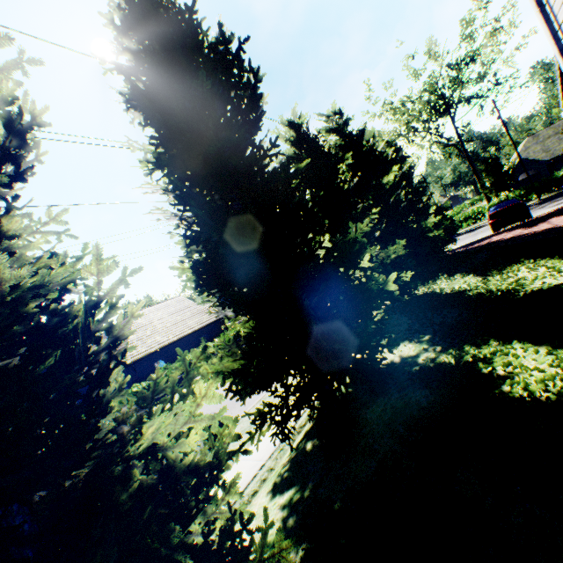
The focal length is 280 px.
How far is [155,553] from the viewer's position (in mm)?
2080

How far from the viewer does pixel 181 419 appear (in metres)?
3.14

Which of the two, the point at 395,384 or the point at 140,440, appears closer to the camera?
the point at 140,440

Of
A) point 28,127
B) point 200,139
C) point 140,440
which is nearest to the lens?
point 140,440

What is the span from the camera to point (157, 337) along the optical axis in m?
25.9

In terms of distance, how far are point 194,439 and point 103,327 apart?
1673 mm

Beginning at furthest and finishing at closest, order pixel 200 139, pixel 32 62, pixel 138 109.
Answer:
pixel 138 109, pixel 200 139, pixel 32 62

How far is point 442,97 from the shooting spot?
34.0 m

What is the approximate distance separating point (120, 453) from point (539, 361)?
19.7 ft

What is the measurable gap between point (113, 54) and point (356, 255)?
274 inches

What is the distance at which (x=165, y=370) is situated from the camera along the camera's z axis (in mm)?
4012

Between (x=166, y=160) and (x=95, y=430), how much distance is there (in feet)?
18.7

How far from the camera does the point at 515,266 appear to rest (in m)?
8.66

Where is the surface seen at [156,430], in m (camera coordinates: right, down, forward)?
(-1.32, 1.57, 2.97)

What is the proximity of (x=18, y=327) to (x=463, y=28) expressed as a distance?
46.2 m

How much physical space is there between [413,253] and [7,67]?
15.4 meters

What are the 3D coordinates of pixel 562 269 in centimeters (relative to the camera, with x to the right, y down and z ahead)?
(693, -29, 695)

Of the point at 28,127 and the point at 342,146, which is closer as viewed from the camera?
the point at 28,127

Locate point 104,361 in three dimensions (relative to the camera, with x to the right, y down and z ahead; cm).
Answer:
(-233, 105, 370)

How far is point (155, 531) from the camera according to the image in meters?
1.98

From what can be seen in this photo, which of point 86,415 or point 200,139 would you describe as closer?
point 86,415

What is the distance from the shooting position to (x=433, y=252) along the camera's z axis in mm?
14453

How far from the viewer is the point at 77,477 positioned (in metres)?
3.64
